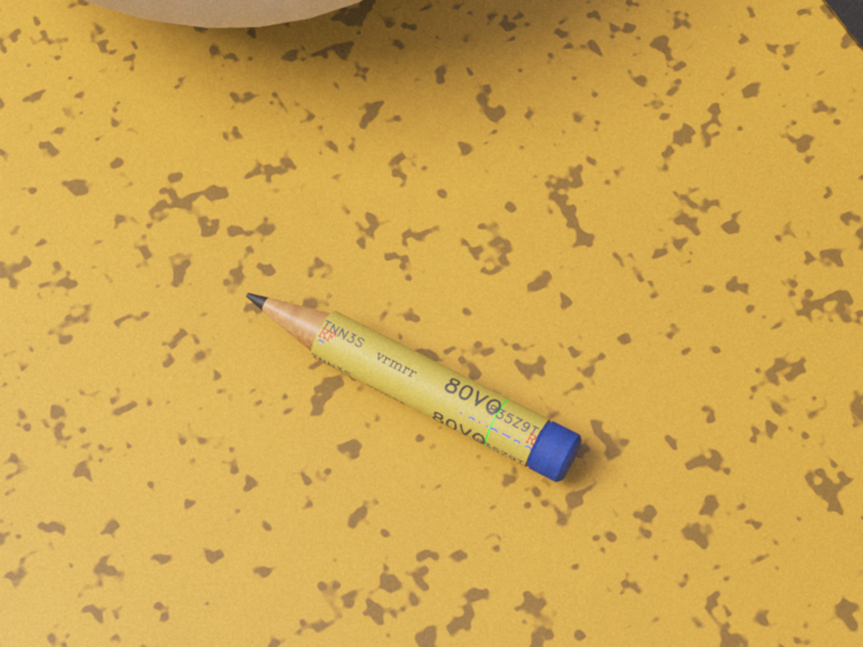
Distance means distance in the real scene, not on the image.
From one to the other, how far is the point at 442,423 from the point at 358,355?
0.094 feet

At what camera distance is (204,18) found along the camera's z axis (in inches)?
19.96

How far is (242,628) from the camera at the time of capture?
489mm

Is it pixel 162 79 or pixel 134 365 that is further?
pixel 162 79

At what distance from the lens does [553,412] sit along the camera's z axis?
1.686ft

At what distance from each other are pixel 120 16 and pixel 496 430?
17.7 centimetres

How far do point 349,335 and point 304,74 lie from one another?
0.306 ft

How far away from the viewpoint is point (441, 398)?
501mm

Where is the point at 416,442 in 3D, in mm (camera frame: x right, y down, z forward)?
(-4, 32, 510)

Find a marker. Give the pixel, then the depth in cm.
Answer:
(429, 387), 50.2 cm

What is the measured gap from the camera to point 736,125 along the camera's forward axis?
55.2cm

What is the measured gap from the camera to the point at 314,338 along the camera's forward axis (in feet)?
1.675

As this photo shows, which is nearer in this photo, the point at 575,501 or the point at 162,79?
the point at 575,501

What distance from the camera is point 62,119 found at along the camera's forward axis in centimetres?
55.3

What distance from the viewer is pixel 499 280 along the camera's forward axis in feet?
1.742

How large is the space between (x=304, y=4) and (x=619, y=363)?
0.129 m

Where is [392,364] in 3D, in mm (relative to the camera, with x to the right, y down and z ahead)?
(-10, 11, 505)
